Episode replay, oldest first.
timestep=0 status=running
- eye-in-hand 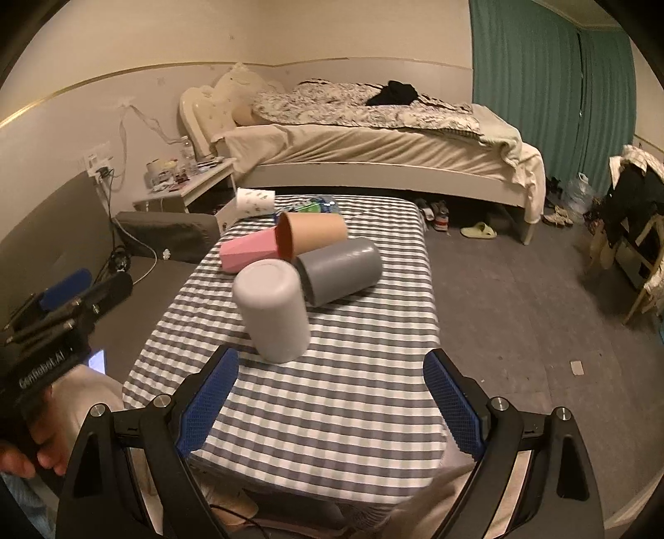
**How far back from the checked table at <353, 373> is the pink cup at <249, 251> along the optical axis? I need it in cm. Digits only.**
10.1

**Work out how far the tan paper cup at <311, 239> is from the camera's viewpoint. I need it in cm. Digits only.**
34.1

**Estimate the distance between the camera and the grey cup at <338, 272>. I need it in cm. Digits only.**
31.0

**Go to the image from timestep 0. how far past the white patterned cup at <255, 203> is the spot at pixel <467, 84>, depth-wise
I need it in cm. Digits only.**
129.7

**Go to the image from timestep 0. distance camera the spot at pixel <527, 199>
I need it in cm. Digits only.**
108.5

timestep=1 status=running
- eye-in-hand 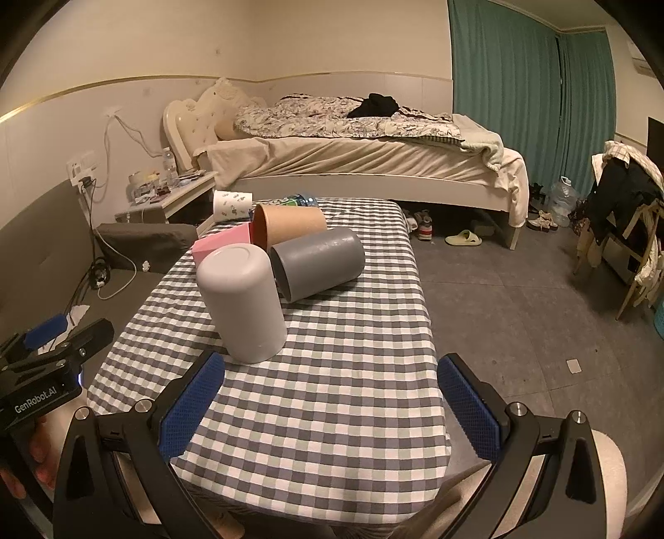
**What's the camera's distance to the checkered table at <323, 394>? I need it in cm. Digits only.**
21.0

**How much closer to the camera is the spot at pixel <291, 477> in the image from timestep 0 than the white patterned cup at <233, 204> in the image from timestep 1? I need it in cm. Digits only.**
29.6

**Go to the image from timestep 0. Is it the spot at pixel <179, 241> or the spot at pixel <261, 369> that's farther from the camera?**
spot at pixel <179, 241>

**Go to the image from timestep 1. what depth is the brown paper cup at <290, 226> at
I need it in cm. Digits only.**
31.6

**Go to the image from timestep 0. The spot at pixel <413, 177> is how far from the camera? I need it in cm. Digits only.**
119.9

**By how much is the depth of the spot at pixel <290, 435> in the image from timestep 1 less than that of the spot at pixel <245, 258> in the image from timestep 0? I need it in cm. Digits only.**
19.1

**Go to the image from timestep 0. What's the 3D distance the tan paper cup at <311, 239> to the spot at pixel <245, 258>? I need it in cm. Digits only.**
10.9

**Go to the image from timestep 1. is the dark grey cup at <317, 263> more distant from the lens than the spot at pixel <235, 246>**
Yes.

